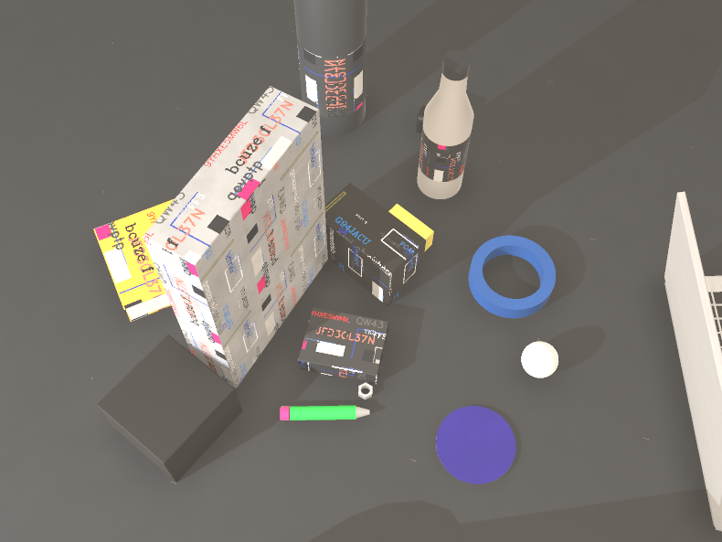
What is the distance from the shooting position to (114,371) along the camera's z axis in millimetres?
1012

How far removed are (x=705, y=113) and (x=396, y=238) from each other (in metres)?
0.521

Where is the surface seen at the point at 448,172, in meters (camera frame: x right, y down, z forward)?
(0.111, -0.125, 1.081)

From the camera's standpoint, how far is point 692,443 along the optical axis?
972mm

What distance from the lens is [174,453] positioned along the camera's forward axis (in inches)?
35.08

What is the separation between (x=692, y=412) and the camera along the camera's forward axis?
38.59 inches

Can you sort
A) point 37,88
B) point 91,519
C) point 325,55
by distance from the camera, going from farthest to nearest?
1. point 37,88
2. point 325,55
3. point 91,519

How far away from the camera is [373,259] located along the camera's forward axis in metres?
0.995

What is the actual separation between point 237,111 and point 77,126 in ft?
0.733

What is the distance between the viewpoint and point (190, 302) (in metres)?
0.837

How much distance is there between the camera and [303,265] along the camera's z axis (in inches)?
39.90

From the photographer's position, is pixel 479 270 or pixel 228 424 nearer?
pixel 228 424

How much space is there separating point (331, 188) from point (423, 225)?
5.78 inches

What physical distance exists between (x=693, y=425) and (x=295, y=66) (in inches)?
28.59

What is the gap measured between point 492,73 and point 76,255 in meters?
0.635

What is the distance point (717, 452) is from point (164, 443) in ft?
1.852

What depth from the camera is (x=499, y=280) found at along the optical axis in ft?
3.527

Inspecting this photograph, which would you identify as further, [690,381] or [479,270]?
[479,270]

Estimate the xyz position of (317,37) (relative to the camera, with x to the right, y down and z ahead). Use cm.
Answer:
(-5.2, -28.0, 102.4)

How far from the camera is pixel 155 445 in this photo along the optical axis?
2.932 ft

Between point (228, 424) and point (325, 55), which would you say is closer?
point (228, 424)

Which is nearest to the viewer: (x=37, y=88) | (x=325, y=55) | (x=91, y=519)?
(x=91, y=519)

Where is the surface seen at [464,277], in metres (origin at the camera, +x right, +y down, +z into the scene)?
(0.131, 0.008, 1.077)
